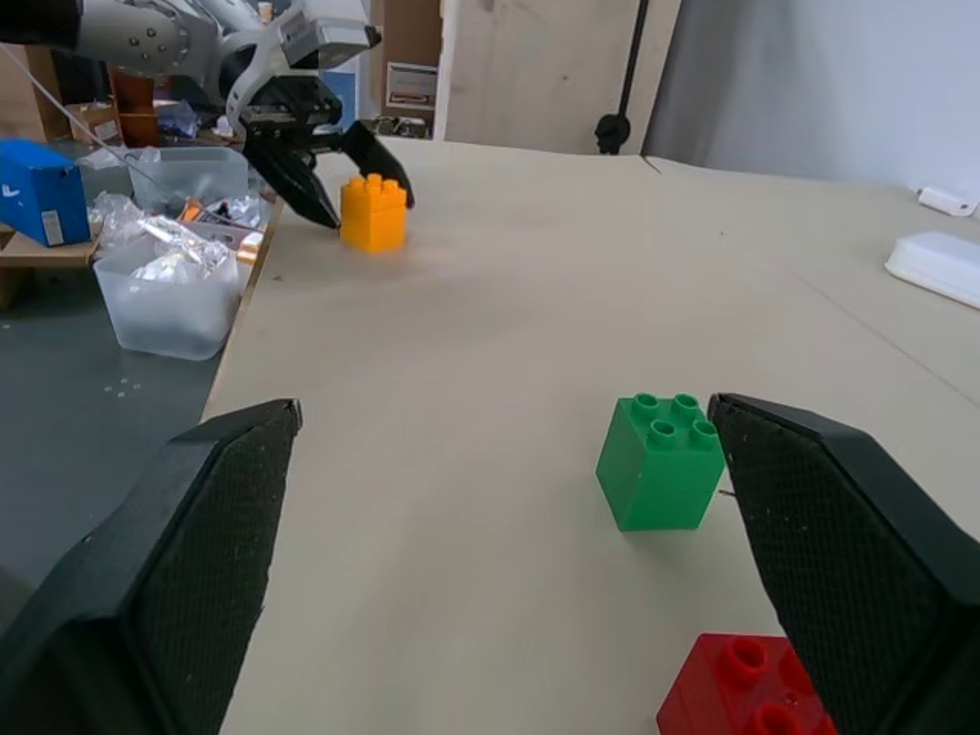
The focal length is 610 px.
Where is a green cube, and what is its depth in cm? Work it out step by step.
Pixel: (660, 458)
Edges: (660, 397), (660, 530)
Size in pixels = 530 - 397 = 133 px
True size ~ 4.9 cm
Depth = focal length * true size / size in pixels = 610 * 4.9 / 133 = 22.5 cm
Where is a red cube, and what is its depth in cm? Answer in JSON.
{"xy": [749, 689], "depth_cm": 13.4}
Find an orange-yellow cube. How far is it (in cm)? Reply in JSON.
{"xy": [375, 212], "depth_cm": 40.1}
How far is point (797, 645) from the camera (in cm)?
7.7
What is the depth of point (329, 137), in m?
0.433
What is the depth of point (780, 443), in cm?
8.2
